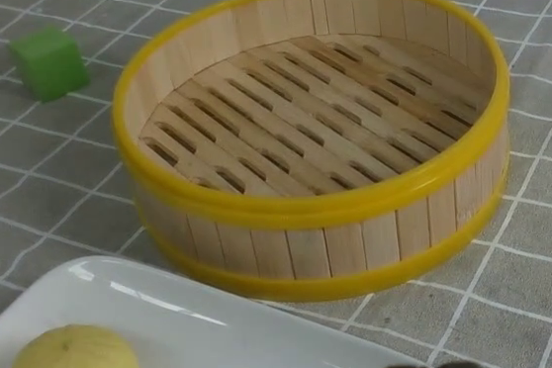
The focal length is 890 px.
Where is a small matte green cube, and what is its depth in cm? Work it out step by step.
Pixel: (47, 62)
Edges: (36, 32), (63, 95)
Span in pixels = √((63 - 36)² + (95 - 32)²) = 69 px
Physical span ≈ 4.6 cm
Distance = focal length × physical span / span in pixels = 890 × 4.6 / 69 = 59.3 cm
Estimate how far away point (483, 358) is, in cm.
43.7
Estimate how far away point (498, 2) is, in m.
0.703
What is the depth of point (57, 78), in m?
0.626
